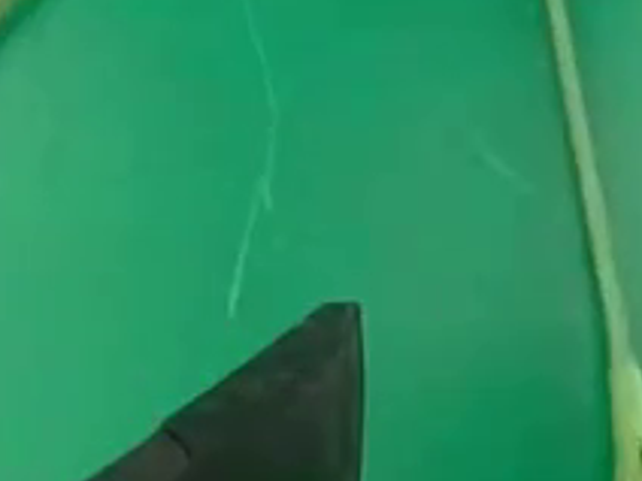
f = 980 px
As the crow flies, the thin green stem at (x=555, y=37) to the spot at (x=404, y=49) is 3.4 centimetres.
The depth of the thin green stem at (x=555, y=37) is 21.5 centimetres.
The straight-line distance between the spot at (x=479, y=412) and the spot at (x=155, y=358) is 7.1 centimetres.
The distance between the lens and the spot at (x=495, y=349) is 20.5 centimetres.
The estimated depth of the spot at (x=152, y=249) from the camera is 22.5 centimetres.
